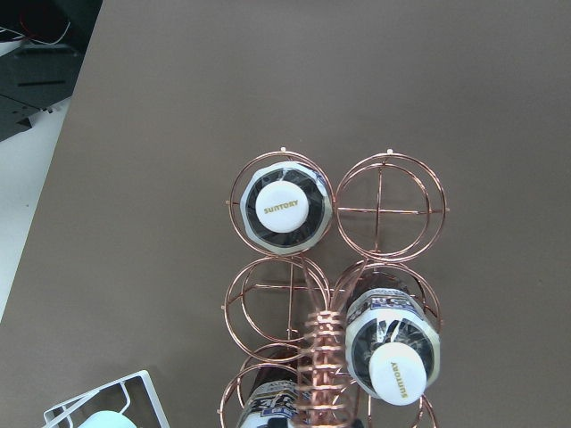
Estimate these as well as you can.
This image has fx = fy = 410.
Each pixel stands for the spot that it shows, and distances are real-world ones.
[INFO] d(the spot at (79, 340), the spot at (555, 383)): 51.8 centimeters
[INFO] the spot at (79, 340) z-depth: 47.5 centimeters
[INFO] distance from camera to the spot at (124, 114): 47.1 centimeters
[INFO] the spot at (11, 386) to the spot at (393, 209) straight line: 48.6 centimeters
